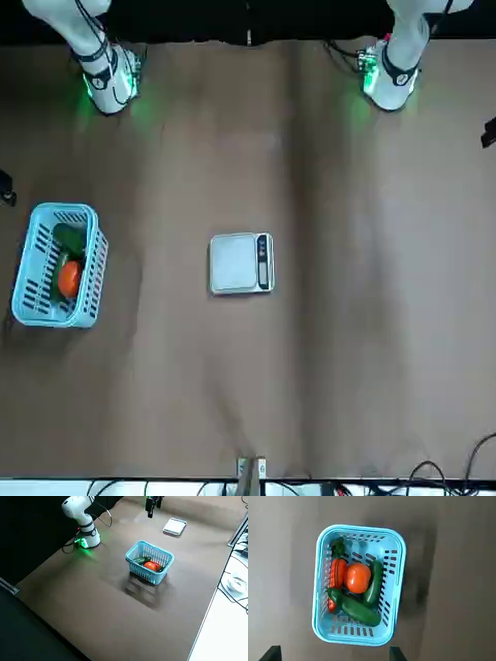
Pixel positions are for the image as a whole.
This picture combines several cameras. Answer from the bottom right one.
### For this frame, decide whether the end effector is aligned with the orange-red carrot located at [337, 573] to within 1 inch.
No.

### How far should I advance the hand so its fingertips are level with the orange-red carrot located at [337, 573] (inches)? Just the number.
14.9

